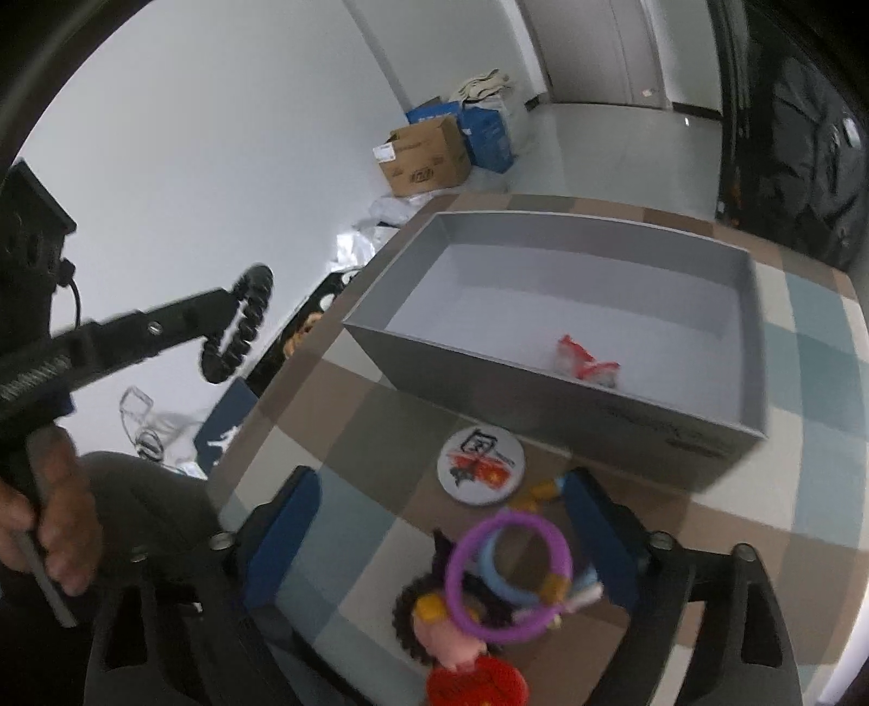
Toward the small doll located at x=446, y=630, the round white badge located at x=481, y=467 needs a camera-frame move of 0.6 inches left, 2.2 inches down and 1.9 inches back.
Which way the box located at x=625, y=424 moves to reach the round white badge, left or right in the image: left.
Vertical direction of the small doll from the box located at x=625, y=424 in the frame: down
